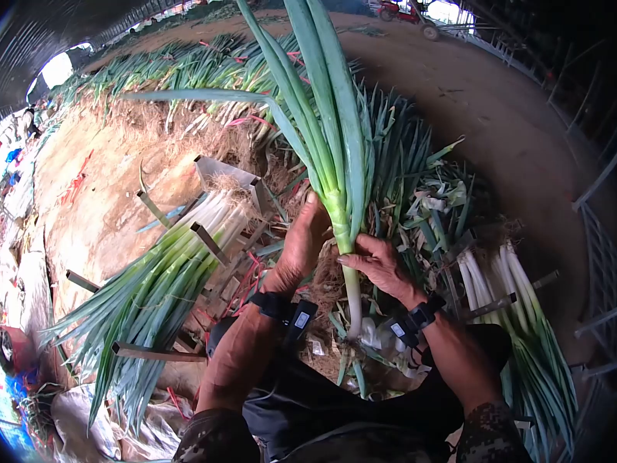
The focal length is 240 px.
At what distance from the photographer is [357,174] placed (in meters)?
0.328

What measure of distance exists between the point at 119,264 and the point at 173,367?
62.6 centimetres

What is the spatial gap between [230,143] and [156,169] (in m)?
0.588

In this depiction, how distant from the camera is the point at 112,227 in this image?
1062mm

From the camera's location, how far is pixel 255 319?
1.087 feet

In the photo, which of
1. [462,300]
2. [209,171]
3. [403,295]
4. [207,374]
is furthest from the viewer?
[209,171]

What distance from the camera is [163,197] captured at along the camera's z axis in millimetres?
1134

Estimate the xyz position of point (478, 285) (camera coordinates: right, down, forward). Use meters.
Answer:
(0.556, 0.174, 0.611)

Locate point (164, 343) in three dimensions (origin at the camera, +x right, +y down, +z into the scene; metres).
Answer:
(-0.408, 0.321, 0.527)

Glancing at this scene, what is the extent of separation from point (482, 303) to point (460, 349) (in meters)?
0.478

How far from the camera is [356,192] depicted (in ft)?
1.124

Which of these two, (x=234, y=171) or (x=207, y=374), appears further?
(x=234, y=171)

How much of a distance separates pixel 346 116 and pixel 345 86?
0.144 ft

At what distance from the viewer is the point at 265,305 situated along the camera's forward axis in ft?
1.095

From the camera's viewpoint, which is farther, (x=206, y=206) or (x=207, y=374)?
(x=206, y=206)

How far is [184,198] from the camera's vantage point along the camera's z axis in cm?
111.3

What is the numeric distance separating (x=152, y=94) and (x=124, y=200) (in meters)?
1.234

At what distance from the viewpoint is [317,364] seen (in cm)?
75.8

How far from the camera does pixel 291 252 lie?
35.6 cm

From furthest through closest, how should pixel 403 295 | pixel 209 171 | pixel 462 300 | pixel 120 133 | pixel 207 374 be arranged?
pixel 120 133, pixel 209 171, pixel 462 300, pixel 403 295, pixel 207 374

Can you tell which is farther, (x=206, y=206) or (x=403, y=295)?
(x=206, y=206)

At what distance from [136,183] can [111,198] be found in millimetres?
226

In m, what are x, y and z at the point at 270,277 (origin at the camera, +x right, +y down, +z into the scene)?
(-0.058, 0.071, 0.359)
